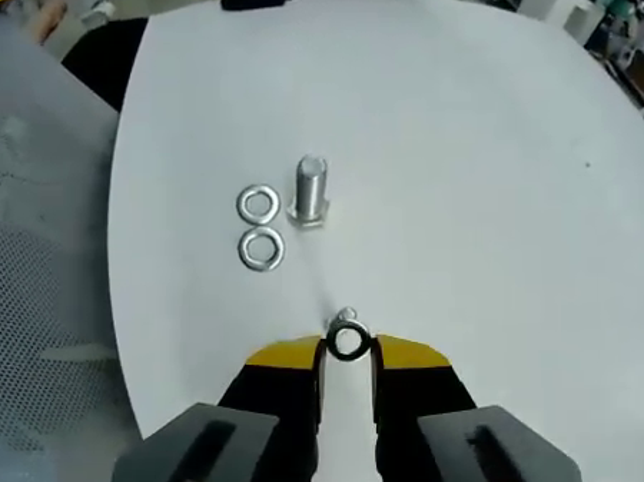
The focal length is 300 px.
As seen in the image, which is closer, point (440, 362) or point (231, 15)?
point (440, 362)

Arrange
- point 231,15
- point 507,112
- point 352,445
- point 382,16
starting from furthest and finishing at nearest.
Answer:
point 382,16, point 231,15, point 507,112, point 352,445

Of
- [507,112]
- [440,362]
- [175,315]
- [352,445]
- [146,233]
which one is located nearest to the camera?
[440,362]

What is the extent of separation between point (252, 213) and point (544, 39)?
82.0cm

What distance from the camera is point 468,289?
22.9cm

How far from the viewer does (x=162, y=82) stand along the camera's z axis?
0.29m

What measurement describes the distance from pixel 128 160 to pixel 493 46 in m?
0.59

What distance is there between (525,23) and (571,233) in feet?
2.17

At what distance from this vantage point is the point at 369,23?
376 mm

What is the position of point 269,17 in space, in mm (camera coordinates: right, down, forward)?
(-85, -335, 364)

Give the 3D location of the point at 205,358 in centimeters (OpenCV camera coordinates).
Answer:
(-8.3, 8.6, 19.5)

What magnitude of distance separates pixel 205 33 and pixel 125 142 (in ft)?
0.71

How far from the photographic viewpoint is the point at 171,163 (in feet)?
0.83

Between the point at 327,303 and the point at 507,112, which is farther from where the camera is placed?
the point at 507,112

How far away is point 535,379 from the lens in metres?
0.20

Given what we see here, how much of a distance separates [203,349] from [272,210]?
121mm

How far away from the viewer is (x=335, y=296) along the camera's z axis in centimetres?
22.0

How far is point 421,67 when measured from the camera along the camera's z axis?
33.8 cm

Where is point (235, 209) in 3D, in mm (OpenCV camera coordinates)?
(-71, -25, 240)

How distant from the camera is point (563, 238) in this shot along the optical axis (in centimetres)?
25.7

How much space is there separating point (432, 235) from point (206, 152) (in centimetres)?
21.6

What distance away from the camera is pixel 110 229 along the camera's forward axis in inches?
8.77

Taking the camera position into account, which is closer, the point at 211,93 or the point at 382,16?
the point at 211,93
